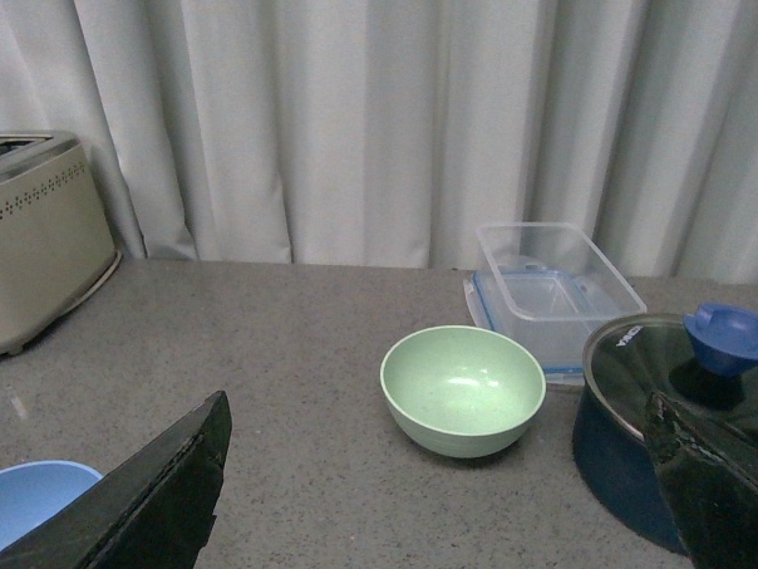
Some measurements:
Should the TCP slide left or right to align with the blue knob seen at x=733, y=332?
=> Right.
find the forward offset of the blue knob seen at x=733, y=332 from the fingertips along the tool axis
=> 201 mm.
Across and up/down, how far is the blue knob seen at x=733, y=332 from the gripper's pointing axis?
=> Right 226 mm, then down 121 mm.
